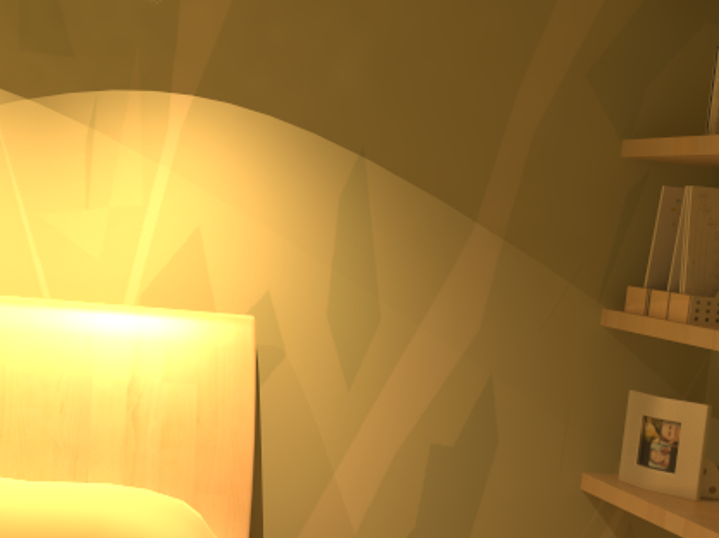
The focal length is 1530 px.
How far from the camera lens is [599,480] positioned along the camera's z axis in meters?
3.60

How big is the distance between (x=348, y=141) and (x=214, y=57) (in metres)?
0.36

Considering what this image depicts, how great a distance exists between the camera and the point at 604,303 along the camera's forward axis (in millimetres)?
3682

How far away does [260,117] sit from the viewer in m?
3.43

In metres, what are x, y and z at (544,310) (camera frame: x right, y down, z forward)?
(0.44, 0.10, 3.64)

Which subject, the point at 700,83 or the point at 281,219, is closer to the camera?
the point at 281,219

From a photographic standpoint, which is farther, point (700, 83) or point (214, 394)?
point (700, 83)

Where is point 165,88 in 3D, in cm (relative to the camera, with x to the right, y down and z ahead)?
(-42, -39, 337)

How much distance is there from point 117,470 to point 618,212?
1.35 metres

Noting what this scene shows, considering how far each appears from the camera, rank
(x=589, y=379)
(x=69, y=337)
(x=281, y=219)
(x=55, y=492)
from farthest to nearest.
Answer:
1. (x=589, y=379)
2. (x=281, y=219)
3. (x=69, y=337)
4. (x=55, y=492)

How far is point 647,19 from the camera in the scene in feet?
12.0

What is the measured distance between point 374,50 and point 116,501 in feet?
4.03

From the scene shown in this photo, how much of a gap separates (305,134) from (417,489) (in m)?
0.87

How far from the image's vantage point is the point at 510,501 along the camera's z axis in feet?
12.0

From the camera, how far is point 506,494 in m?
3.64

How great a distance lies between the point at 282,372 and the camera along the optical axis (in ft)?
11.4

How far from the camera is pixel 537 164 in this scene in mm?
3613

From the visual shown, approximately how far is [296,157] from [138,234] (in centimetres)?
40

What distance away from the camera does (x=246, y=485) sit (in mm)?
3270

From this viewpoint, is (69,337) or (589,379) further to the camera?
(589,379)

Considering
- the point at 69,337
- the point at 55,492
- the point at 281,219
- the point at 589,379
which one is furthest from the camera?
the point at 589,379

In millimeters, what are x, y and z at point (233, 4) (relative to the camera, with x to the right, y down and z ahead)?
(-279, -578, 3397)

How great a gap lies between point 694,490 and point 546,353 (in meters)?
0.48
